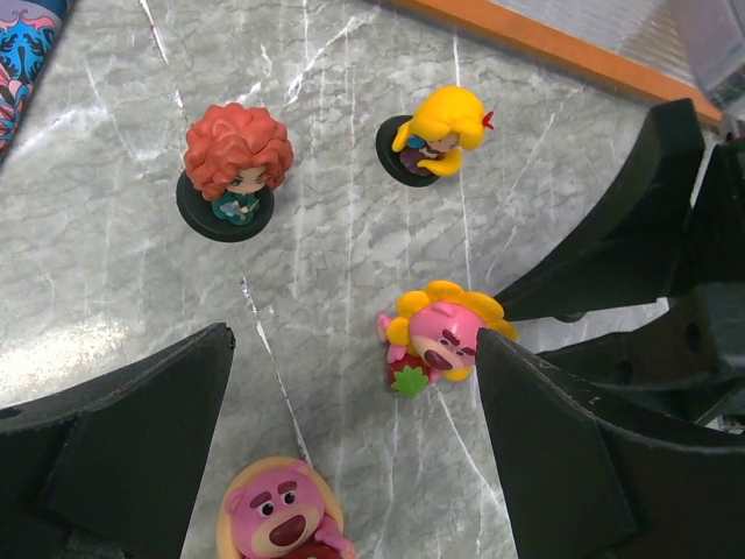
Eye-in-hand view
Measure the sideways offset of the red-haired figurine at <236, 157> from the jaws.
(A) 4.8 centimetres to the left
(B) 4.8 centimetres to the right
A
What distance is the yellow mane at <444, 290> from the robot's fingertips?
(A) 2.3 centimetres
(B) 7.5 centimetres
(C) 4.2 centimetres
B
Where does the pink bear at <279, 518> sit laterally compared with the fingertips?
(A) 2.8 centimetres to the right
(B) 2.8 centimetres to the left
B
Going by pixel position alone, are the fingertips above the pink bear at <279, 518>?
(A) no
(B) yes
B
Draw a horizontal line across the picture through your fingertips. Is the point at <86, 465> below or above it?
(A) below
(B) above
A
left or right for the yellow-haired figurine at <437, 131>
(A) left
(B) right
B
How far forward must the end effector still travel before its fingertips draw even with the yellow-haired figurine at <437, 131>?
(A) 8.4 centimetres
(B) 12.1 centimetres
B
